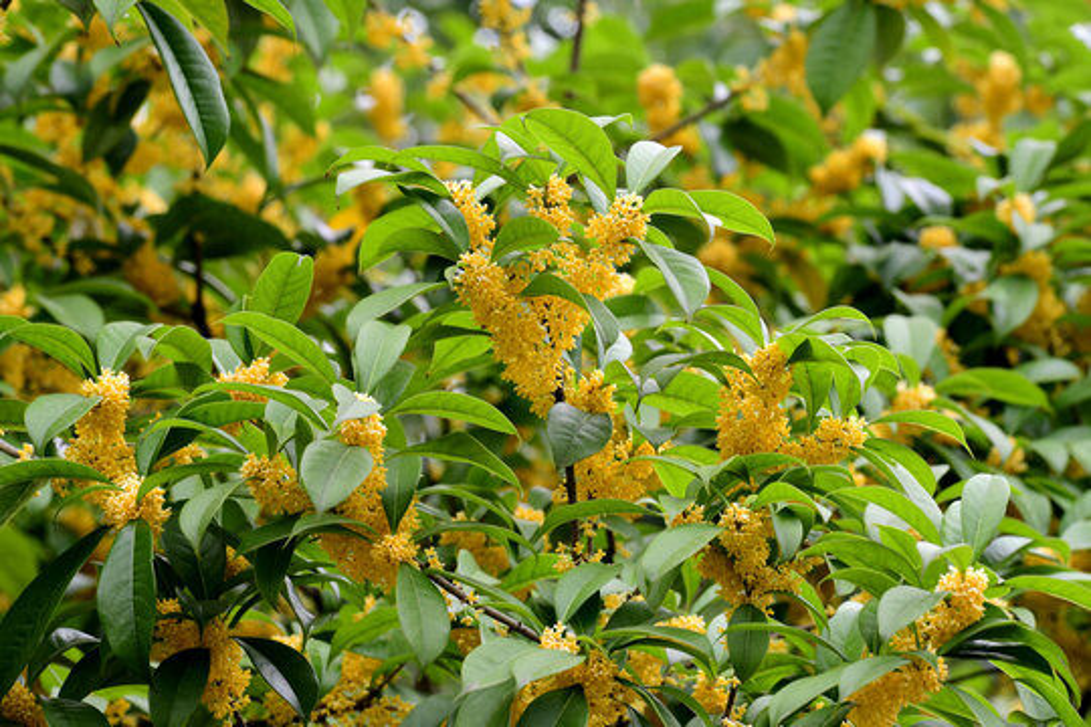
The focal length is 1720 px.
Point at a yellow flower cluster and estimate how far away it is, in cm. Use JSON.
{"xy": [372, 515], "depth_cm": 109.8}
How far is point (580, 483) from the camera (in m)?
1.199
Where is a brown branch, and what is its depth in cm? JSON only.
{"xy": [485, 608], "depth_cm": 113.3}
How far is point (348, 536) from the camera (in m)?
1.095
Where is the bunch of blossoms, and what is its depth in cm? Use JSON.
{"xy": [752, 437], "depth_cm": 114.5}
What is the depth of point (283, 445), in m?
1.102
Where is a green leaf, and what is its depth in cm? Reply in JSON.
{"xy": [130, 596], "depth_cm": 107.8}
